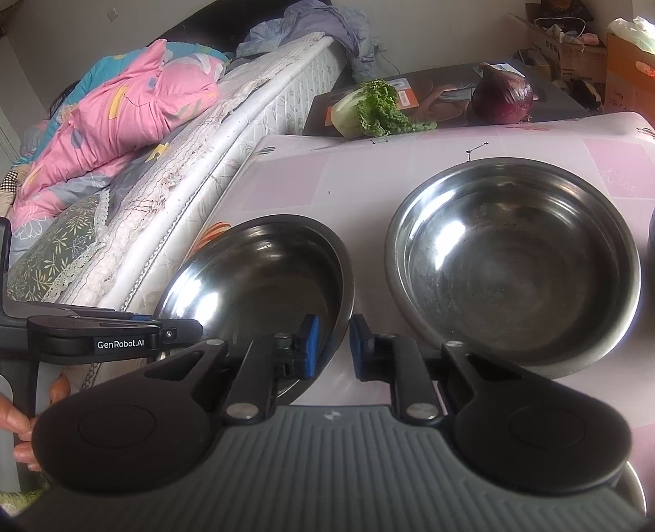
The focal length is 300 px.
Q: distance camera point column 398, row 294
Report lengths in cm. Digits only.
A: 16.4
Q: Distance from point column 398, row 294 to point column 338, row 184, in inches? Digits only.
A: 7.5
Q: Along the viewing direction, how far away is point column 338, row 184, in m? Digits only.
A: 0.327
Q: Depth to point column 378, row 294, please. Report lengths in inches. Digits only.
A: 8.8
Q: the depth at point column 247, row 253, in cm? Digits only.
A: 22.0
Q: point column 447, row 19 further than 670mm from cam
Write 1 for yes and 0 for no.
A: 1
